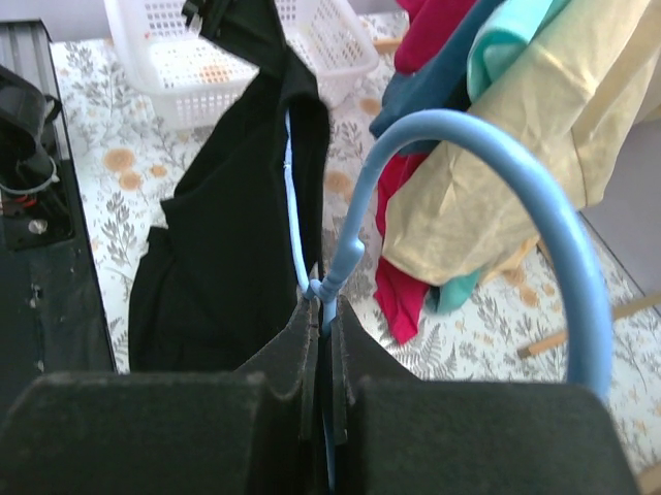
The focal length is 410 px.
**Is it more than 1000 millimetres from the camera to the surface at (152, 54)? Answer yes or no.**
no

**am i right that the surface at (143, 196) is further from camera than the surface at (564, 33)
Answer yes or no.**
yes

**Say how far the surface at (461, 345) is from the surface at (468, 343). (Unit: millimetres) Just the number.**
11

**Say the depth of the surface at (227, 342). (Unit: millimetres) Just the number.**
403

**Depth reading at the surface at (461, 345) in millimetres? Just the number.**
517

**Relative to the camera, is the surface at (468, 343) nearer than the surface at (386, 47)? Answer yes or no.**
yes

